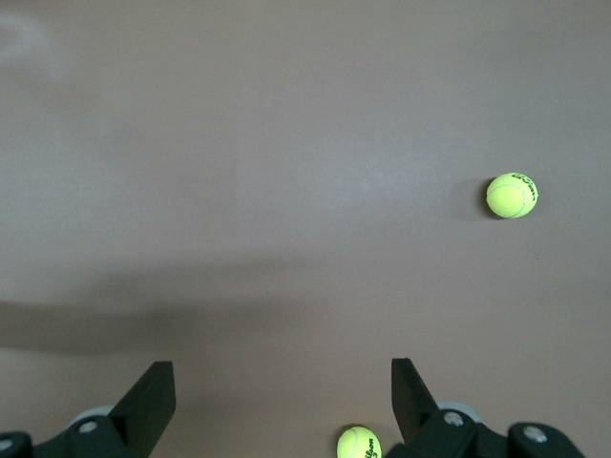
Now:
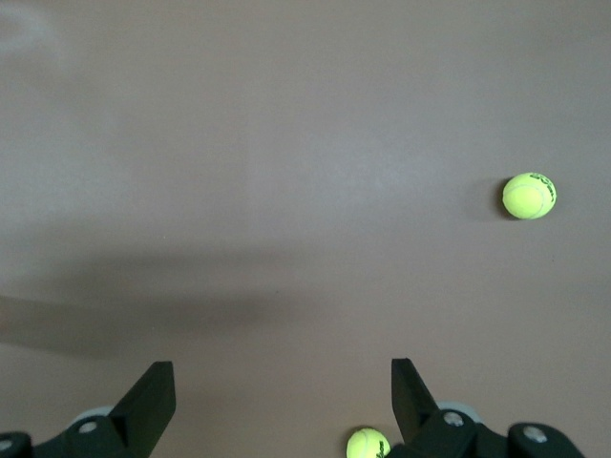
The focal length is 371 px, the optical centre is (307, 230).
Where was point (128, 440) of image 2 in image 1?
on the gripper
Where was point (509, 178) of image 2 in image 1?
[492, 179]
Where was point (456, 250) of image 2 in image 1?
[442, 249]
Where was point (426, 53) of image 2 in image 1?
[409, 58]
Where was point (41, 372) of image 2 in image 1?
[35, 374]
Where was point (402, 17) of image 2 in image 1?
[386, 24]
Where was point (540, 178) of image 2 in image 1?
[522, 178]
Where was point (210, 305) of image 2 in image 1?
[201, 306]
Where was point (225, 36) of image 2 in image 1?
[215, 43]
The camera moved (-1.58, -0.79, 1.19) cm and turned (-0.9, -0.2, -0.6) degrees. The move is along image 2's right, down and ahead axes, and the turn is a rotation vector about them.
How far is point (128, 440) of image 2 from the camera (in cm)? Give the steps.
Same point in image 1: it moves with the camera, so can't triangulate
Depth: about 11.5 cm
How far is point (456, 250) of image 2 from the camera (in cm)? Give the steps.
Same point in image 1: (442, 249)
Lens distortion: small
With the camera's turn undone = (442, 249) rotated by (0.9, 0.2, 0.6) degrees = (443, 245)
Shift in x = 443 - 456 = -13 px
Pixels from centre = 443 - 307 = 136 px
Depth = (focal length * move right - pixels from centre * move ahead) / shift = (371 * (-1.58) - 136 * 1.19) / (-13) = (-586.18 - 161.84) / (-13) = -748.02 / (-13) = 57.5 cm
